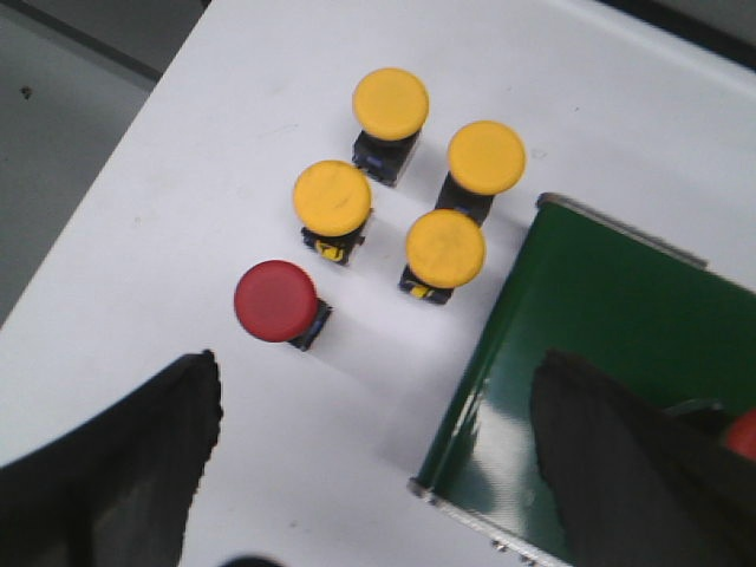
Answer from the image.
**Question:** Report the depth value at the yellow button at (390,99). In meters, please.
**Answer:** 0.288 m

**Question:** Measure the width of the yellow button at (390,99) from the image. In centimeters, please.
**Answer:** 3.7 cm

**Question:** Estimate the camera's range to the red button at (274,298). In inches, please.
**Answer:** 10.5 in

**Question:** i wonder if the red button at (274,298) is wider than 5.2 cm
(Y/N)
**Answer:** N

